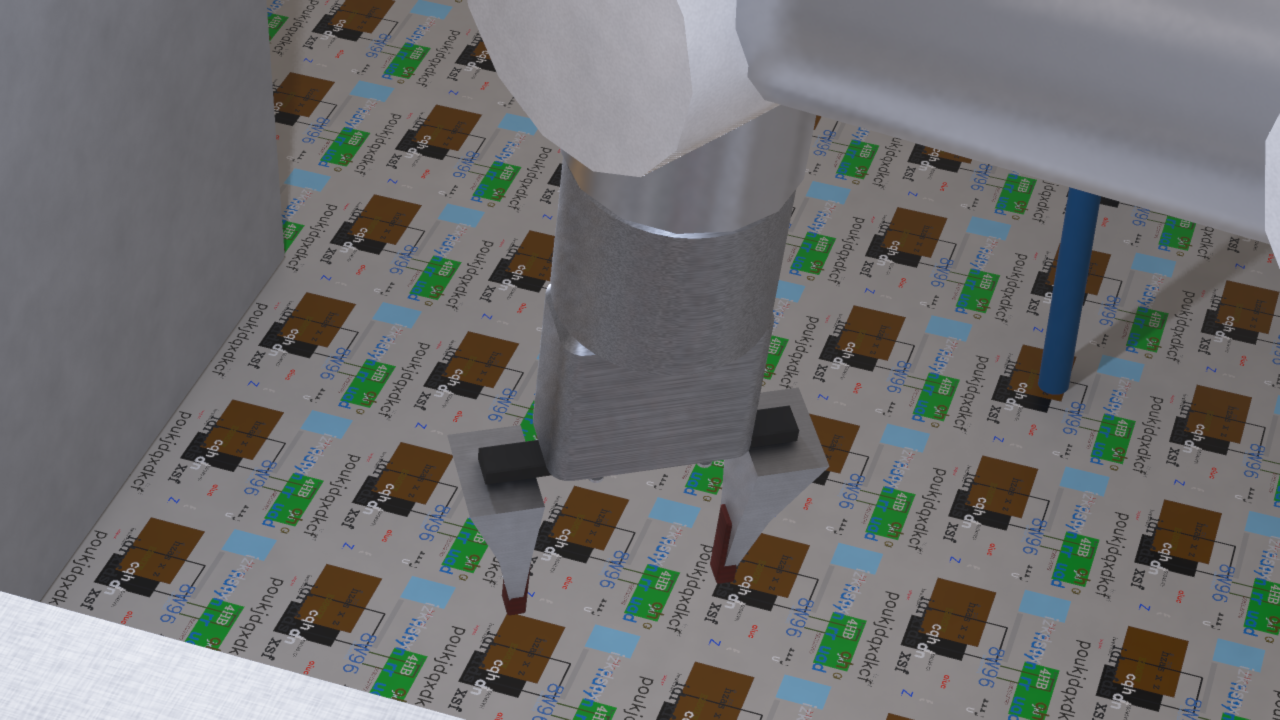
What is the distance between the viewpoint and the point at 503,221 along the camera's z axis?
268.4cm

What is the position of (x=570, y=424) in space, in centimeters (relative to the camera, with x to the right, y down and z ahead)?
(-2.0, 1.9, 80.7)

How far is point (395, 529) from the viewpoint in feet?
7.728

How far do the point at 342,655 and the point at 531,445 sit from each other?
1.436 metres

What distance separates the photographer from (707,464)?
839mm

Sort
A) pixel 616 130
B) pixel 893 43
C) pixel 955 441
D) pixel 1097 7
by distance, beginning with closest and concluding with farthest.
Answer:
pixel 1097 7 → pixel 893 43 → pixel 616 130 → pixel 955 441

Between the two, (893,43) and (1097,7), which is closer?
(1097,7)

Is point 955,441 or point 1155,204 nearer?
point 1155,204

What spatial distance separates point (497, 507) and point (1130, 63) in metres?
0.313

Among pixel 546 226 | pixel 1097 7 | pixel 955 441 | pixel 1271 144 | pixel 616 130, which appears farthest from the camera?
pixel 546 226

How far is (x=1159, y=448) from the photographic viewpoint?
8.071 feet

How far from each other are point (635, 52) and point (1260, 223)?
167 mm

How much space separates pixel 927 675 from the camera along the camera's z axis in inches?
88.33

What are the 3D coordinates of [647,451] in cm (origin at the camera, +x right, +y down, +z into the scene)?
(0.2, 2.7, 82.5)

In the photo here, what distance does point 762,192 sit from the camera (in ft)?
2.391

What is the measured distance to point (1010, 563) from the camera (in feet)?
7.692

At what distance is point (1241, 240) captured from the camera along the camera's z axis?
2693 millimetres

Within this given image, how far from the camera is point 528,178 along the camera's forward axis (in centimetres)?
273.8

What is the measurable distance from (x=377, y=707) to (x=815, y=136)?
1551 mm

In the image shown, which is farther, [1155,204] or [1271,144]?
[1155,204]

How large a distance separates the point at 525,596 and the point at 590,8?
0.267 m

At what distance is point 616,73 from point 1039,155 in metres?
0.119

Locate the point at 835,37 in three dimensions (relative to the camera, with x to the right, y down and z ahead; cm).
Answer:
(4.4, -7.3, 63.1)
